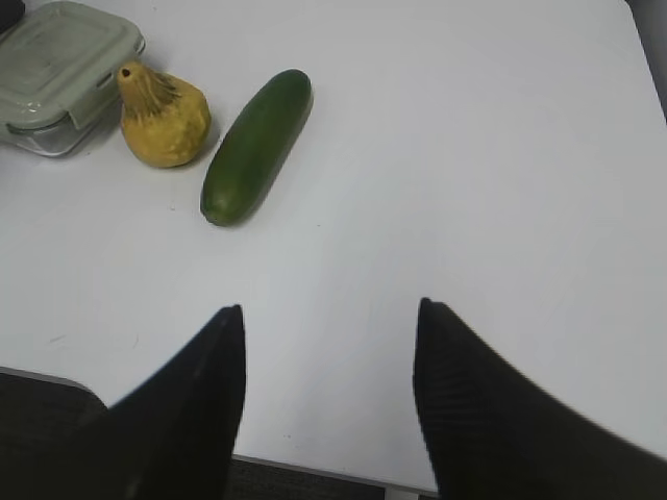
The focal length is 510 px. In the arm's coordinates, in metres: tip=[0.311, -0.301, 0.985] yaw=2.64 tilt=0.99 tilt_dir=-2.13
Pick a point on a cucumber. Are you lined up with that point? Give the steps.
Cucumber: pixel (255, 143)
Going straight down, the gripper lands at: (290, 474)
Gap right in the picture: about -0.037 m
Gap up in the picture: about 0.233 m
Picture right, in the arm's axes = (cos(yaw), sin(yaw)) = (cos(2.64), sin(2.64)) = (-0.877, 0.481)
Picture up, in the arm's axes = (-sin(yaw), cos(yaw)) = (-0.481, -0.877)
Move = gap right * picture right + gap up * picture up = -0.037 * (-0.877, 0.481) + 0.233 * (-0.481, -0.877) = (-0.080, -0.222) m
Target = tip + move = (0.311, -0.301) + (-0.080, -0.222) = (0.231, -0.523) m
Length of the move = sqrt((-0.080)^2 + (-0.222)^2) = 0.236 m
Lined up (within 0.02 m)? 0.236 >= 0.02, so no
